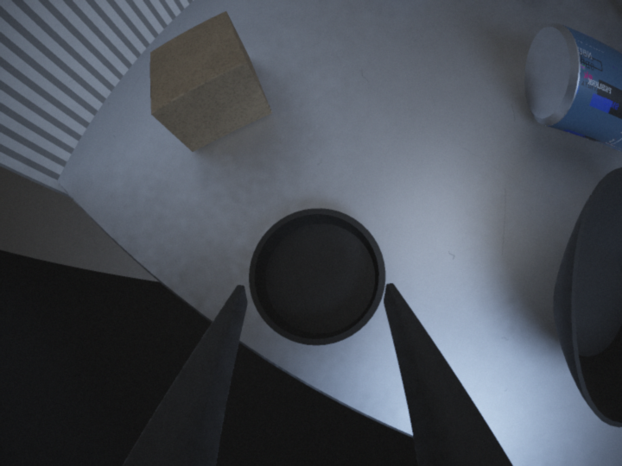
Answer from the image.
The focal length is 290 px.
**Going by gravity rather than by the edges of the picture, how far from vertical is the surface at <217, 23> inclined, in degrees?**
around 90 deg

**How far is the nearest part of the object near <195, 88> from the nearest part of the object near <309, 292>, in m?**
around 0.083 metres

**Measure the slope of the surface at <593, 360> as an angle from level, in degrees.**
around 55 deg

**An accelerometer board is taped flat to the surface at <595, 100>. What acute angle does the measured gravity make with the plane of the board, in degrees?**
around 31 deg

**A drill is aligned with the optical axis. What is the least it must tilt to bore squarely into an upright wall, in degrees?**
around 73 deg

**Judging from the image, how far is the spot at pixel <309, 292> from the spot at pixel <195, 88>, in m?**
around 0.136 metres

